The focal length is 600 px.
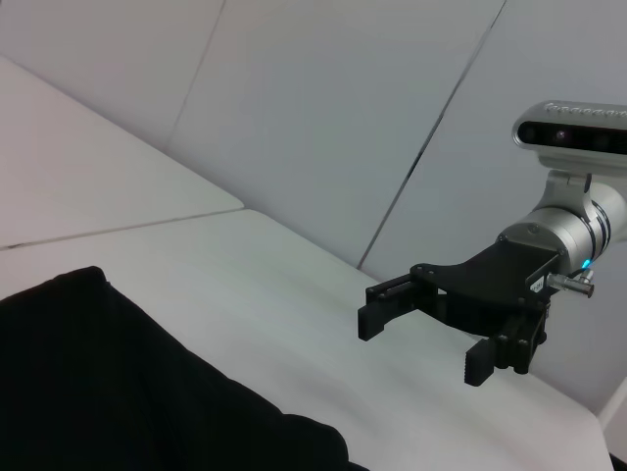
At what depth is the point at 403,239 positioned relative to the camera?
914 mm

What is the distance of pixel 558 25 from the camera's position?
800mm

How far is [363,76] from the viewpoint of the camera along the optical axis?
2.944 feet

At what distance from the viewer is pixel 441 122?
2.851 feet

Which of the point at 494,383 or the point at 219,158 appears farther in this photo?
the point at 219,158

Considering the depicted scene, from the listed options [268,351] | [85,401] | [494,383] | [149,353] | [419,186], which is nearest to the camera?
[85,401]

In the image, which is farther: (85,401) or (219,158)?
(219,158)

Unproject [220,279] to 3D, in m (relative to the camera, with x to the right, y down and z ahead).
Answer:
(-0.094, 0.044, 0.654)

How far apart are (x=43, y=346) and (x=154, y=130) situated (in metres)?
0.67

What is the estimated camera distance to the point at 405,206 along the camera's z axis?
905mm

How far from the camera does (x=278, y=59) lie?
93.7 cm

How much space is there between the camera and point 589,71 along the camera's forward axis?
0.80 metres

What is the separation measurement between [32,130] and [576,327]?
0.79m

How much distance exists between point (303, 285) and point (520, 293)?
0.40 meters

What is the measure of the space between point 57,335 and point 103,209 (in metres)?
0.28

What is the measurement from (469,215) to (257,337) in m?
0.44

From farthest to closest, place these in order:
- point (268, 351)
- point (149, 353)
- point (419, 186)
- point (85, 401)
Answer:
point (419, 186) → point (268, 351) → point (149, 353) → point (85, 401)

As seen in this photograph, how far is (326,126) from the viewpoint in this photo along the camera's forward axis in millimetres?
928

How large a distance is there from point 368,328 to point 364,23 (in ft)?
2.03

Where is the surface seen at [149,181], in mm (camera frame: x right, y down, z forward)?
(-222, -82, 842)

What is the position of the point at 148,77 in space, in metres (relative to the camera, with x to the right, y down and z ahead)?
(-0.267, -0.274, 1.011)

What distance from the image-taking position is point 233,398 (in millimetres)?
442

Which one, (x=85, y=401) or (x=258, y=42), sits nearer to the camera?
(x=85, y=401)
